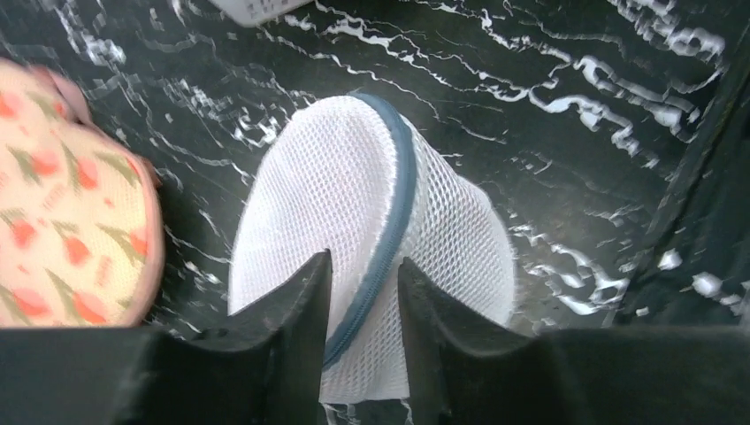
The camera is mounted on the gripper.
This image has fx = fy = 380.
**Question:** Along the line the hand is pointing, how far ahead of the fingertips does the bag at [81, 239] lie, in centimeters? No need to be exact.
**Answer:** roughly 8 centimeters

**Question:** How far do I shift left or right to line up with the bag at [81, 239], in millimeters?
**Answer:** left: 210 millimeters

